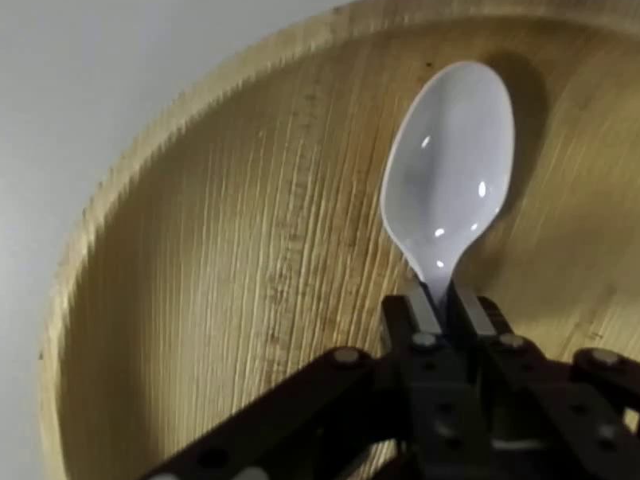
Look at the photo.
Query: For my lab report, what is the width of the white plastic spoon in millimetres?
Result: 36 mm
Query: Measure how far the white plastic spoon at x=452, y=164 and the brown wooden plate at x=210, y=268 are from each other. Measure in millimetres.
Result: 81 mm
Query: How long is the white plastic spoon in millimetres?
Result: 56 mm
